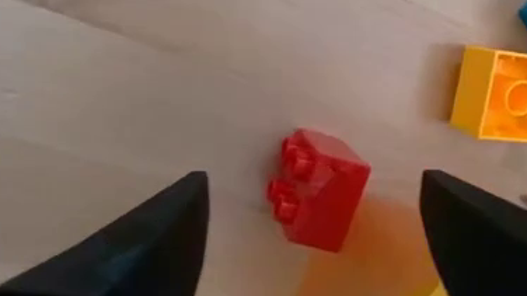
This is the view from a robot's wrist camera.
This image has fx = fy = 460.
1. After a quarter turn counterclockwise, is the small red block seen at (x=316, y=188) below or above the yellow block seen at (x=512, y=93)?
below
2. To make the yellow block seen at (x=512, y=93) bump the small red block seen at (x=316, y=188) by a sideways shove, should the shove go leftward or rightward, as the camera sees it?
leftward
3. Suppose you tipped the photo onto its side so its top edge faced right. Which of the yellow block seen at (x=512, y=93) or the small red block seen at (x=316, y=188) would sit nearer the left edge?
the small red block
